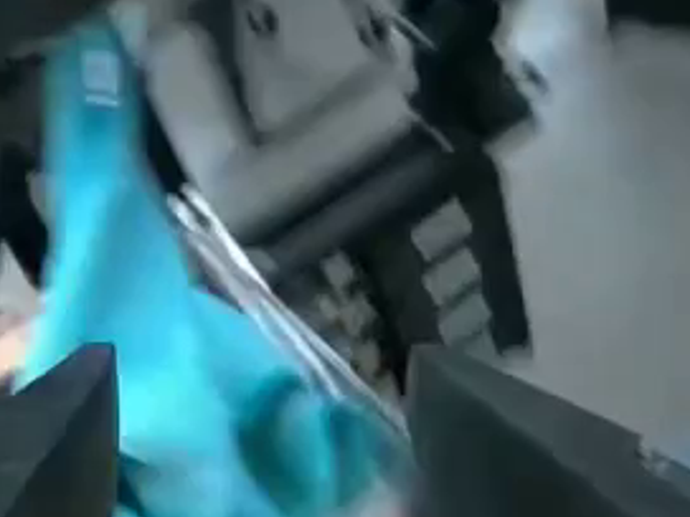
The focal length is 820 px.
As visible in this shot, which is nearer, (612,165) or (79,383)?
(79,383)

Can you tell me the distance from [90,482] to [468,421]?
4.1 cm

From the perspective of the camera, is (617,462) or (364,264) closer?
(617,462)

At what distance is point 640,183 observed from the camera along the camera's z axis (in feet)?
5.891

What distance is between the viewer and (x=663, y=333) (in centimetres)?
147.7

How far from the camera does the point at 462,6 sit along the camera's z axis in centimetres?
55.5

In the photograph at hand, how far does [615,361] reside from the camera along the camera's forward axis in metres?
1.451

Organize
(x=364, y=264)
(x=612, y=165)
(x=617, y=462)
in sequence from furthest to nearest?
(x=612, y=165)
(x=364, y=264)
(x=617, y=462)

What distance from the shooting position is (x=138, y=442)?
0.855 feet

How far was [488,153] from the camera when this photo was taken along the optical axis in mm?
606

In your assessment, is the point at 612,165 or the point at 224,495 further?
the point at 612,165

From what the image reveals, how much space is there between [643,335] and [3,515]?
151.4 cm

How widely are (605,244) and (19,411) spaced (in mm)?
1680

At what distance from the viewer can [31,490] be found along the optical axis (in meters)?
0.065

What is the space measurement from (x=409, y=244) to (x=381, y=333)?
0.229 ft

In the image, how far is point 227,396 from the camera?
0.284 metres

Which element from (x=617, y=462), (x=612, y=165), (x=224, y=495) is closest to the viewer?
(x=617, y=462)

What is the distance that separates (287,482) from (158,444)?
1.91 inches

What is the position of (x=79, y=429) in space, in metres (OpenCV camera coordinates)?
(-0.026, 0.017, 0.079)

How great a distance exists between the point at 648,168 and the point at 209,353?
5.546ft

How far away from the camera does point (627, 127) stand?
196.2cm

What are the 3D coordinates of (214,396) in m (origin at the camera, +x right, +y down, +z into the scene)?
(-0.045, 0.047, 0.280)

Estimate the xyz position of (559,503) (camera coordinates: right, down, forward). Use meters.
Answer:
(0.018, 0.021, 0.077)
